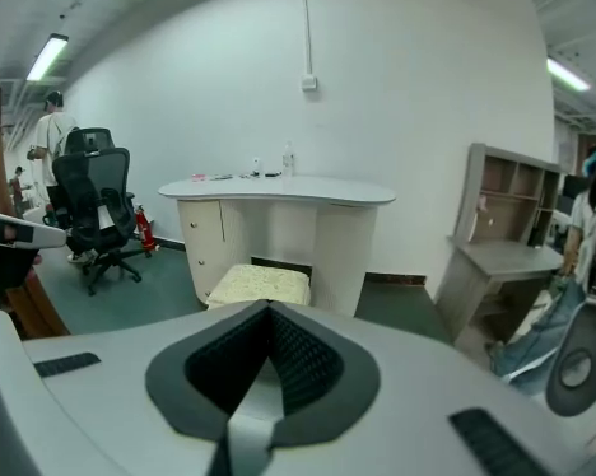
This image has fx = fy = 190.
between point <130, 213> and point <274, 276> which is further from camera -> point <130, 213>
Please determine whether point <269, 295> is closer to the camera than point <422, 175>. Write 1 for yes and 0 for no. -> 1
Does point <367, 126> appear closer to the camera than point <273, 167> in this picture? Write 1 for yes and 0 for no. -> 1
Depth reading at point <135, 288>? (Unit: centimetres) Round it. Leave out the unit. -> 121
